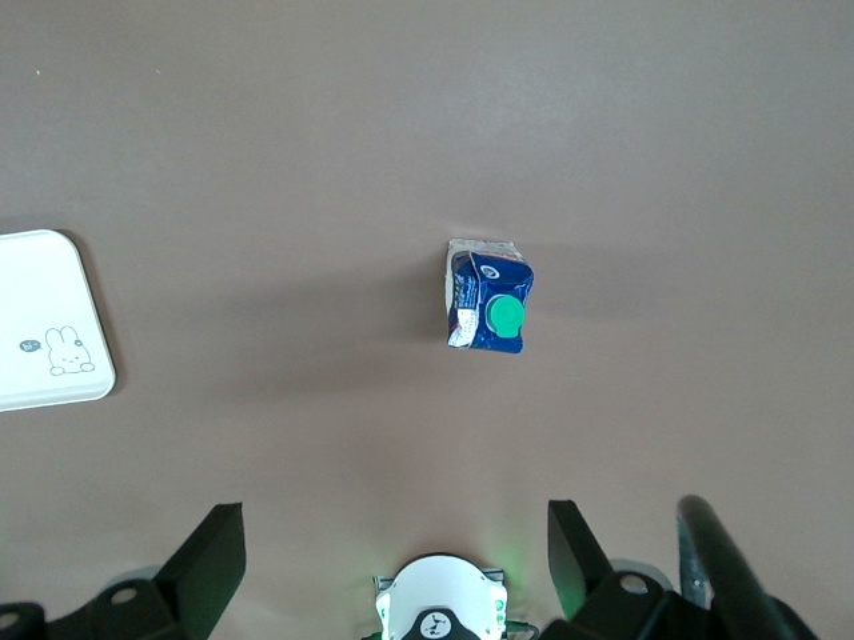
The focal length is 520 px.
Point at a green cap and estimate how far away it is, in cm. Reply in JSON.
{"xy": [505, 312], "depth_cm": 42.7}
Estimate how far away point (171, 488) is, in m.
0.71
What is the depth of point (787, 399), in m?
0.66
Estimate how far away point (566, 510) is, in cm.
14.0
